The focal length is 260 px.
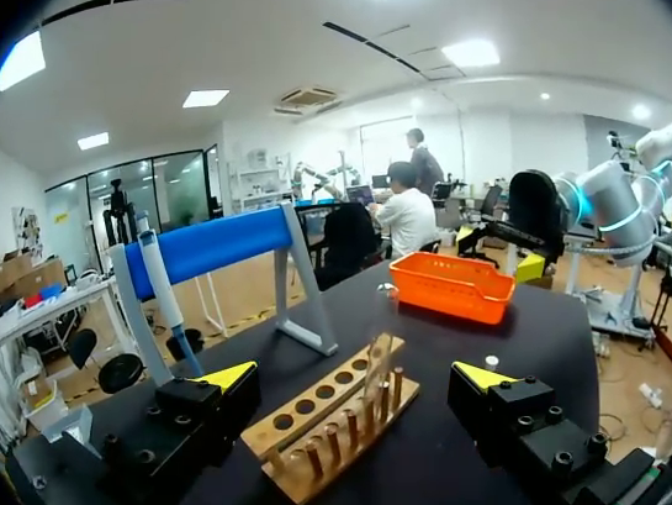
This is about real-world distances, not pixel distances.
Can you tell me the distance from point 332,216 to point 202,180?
16.632 feet

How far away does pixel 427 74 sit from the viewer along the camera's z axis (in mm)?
2934

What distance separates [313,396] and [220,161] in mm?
5137

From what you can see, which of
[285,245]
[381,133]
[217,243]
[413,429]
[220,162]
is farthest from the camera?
[381,133]

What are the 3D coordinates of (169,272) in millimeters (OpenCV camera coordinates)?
(-217, 22, 290)

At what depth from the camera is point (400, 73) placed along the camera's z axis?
2.972 m

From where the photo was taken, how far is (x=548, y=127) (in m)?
3.151

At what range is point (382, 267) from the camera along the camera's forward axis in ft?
2.868

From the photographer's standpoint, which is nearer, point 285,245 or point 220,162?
point 285,245

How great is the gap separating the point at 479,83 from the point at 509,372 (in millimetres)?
4071

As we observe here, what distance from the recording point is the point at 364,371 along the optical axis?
0.938ft

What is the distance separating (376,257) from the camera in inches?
58.86

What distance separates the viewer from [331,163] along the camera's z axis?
584.8cm

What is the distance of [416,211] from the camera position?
170.7 centimetres

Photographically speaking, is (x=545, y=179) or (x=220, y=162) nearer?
(x=545, y=179)

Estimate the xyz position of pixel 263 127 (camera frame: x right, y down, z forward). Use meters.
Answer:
(-1.459, -2.474, 4.638)

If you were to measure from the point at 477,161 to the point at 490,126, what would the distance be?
2.516 feet

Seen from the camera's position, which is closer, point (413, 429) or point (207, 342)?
point (413, 429)

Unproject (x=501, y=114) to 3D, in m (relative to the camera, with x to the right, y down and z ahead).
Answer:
(3.015, -2.677, 3.694)

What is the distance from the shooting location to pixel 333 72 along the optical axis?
292.2cm

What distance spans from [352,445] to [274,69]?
3.557 meters

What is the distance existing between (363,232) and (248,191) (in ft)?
12.312

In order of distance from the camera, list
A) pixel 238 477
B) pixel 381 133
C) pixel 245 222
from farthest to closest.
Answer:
1. pixel 381 133
2. pixel 245 222
3. pixel 238 477
